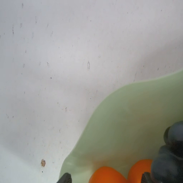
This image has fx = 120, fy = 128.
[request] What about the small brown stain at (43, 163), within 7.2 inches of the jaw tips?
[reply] Yes.
